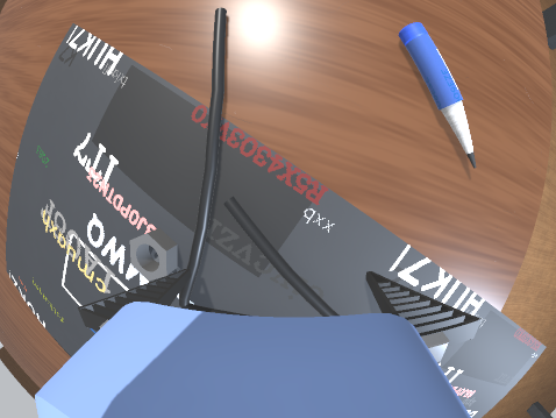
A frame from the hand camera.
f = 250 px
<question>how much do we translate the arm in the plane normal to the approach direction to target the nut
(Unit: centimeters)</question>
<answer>The offset is 7.9 centimeters to the left and 0.1 centimeters up.</answer>
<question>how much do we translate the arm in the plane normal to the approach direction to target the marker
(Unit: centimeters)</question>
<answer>The offset is 8.4 centimeters to the right and 10.0 centimeters up.</answer>
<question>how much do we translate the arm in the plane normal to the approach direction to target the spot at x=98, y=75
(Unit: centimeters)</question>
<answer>The offset is 13.0 centimeters to the left and 12.2 centimeters up.</answer>
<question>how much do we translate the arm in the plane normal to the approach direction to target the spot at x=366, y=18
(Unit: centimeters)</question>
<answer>The offset is 5.2 centimeters to the right and 14.3 centimeters up.</answer>
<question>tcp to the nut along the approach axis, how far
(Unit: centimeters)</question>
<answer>The nut is 0.7 centimeters ahead.</answer>
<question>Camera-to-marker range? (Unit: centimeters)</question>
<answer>I'd estimate 10.5 centimeters.</answer>
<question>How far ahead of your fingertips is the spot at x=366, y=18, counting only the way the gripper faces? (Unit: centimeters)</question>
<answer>2.0 centimeters from the fingertips.</answer>
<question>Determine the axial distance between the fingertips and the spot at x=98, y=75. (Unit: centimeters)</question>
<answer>That'd be 2.2 centimeters.</answer>
